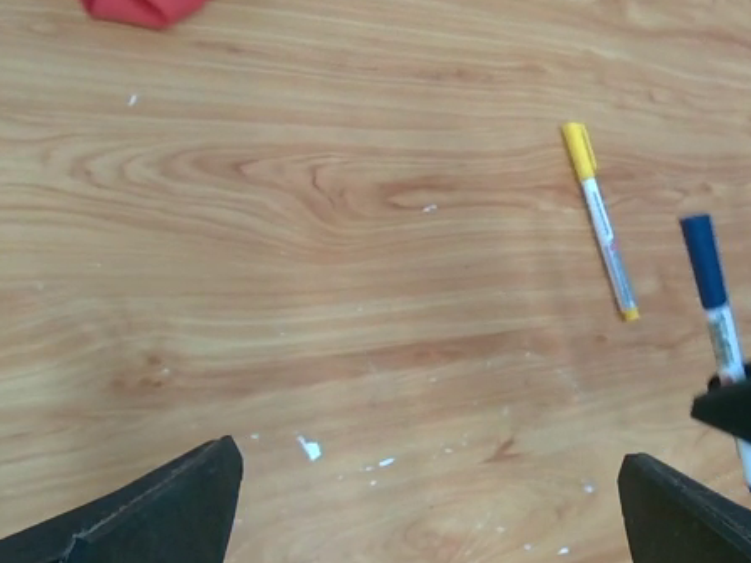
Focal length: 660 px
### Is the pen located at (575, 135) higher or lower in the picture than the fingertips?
Higher.

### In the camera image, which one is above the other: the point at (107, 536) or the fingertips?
The fingertips.

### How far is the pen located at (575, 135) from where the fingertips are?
Approximately 36.1 centimetres.

